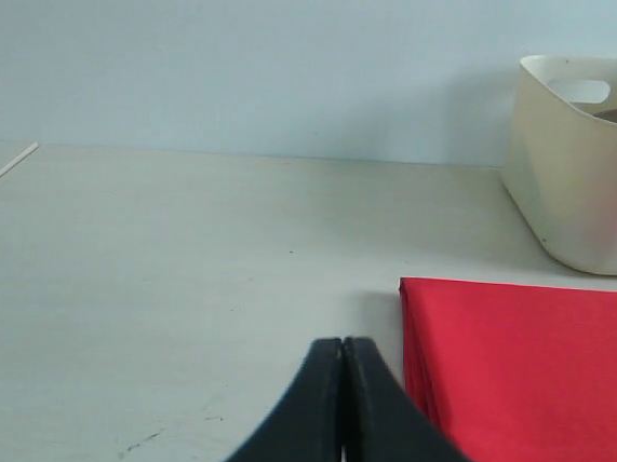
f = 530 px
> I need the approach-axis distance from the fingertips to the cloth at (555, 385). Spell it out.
eighteen centimetres
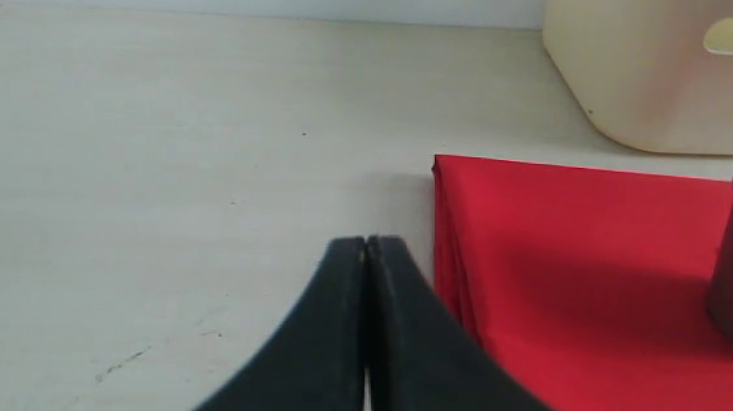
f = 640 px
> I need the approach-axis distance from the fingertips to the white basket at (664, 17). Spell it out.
thirty-three centimetres
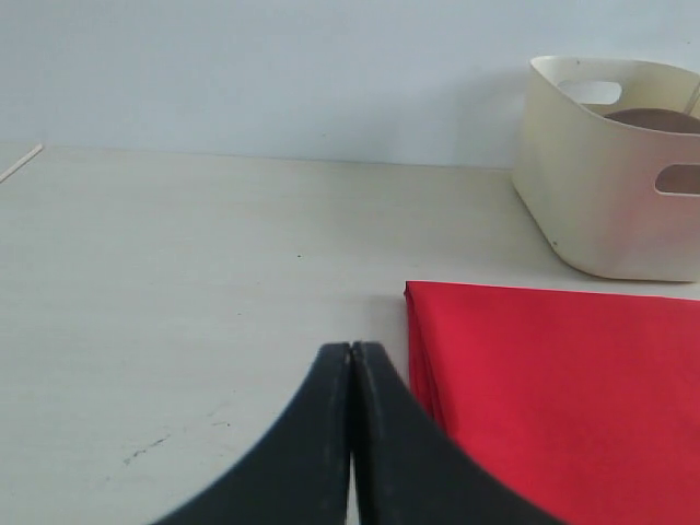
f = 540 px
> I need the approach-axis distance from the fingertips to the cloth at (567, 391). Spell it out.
eighteen centimetres
